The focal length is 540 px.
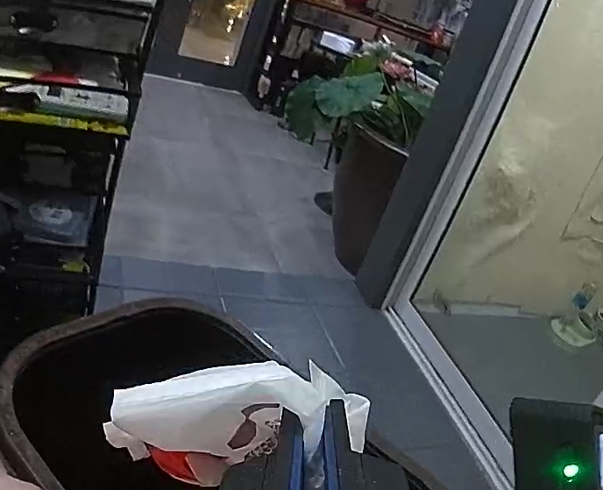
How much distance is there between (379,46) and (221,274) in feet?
4.80

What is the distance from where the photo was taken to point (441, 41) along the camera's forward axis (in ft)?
13.79

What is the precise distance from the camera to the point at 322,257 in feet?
7.54

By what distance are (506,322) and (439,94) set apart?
871 millimetres

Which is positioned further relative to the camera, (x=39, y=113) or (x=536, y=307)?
(x=536, y=307)

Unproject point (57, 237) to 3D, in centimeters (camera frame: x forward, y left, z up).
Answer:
(74.9, 36.5, 1.6)

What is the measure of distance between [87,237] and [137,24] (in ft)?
1.06

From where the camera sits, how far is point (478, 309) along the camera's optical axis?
1.88 meters

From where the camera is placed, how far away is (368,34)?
4181 millimetres

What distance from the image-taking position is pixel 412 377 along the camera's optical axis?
5.017 feet

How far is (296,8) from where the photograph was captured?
399.9cm

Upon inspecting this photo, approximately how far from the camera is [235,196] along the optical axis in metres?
2.56

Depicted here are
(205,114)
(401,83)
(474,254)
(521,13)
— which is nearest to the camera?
(521,13)

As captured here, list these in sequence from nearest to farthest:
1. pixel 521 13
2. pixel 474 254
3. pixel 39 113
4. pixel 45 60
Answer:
pixel 39 113 → pixel 45 60 → pixel 521 13 → pixel 474 254

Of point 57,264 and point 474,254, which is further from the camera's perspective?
point 474,254

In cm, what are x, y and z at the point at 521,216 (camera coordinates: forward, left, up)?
(172.1, -74.6, 10.6)

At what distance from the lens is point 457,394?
1.46 meters

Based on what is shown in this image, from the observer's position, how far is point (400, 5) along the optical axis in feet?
14.03

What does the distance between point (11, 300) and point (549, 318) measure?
1949 mm

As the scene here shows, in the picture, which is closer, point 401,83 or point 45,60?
point 45,60

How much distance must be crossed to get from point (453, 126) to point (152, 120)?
2165 millimetres

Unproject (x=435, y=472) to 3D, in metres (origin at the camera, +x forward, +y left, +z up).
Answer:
(1.209, -0.328, -0.556)

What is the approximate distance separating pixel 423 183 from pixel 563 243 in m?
0.70
